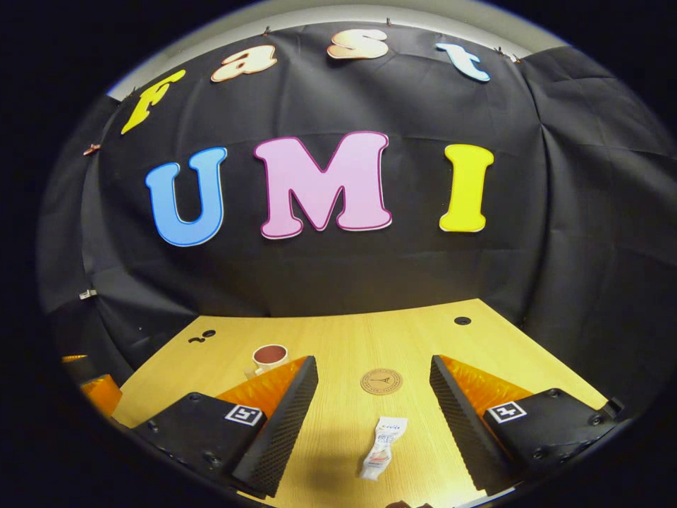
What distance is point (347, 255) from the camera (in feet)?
2.136

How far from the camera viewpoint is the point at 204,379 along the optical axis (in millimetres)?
419

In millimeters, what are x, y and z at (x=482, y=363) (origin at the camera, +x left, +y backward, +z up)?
(-330, -391, -294)

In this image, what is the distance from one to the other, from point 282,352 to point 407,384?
277 mm

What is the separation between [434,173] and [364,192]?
0.216 metres

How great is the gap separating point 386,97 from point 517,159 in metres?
0.496

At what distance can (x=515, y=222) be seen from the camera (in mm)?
599

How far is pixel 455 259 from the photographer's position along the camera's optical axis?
2.171 ft

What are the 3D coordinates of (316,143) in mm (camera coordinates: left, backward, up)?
(66, -534, 331)

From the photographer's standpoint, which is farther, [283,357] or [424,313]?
[424,313]

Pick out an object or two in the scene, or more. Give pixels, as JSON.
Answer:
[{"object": "toothpaste", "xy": [383, 437]}]

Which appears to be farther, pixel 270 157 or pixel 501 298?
pixel 501 298

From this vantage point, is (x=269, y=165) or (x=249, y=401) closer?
(x=249, y=401)

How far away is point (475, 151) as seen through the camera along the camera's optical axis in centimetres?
53.2

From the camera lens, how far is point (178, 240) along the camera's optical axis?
610 mm

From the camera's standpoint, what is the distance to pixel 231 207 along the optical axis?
584 mm

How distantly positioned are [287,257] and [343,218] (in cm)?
20.7

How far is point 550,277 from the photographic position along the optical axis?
525 millimetres
